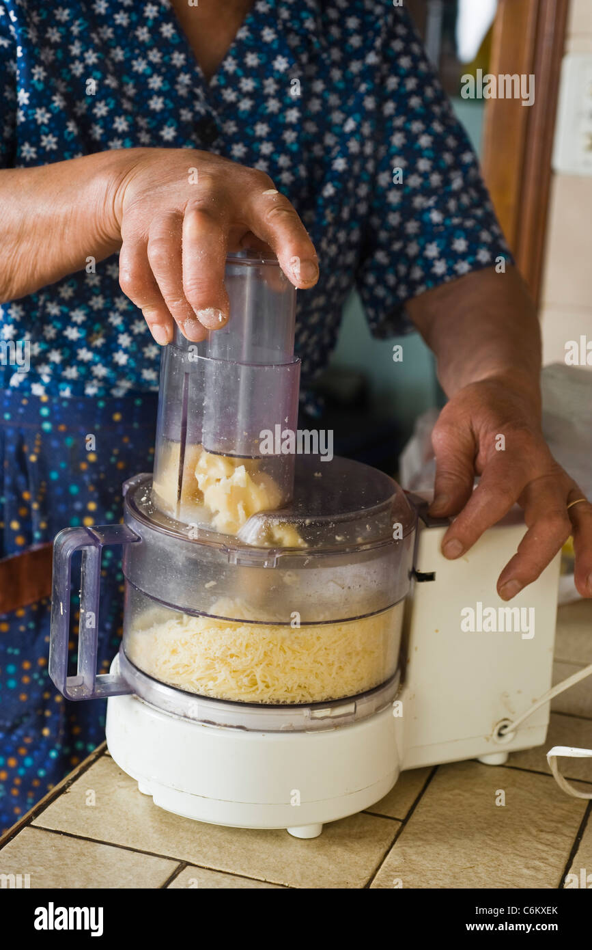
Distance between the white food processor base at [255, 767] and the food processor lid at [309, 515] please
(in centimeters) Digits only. 16.4
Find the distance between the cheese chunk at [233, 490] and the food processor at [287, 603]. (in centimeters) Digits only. 7.9
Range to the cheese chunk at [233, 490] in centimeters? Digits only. 97.3
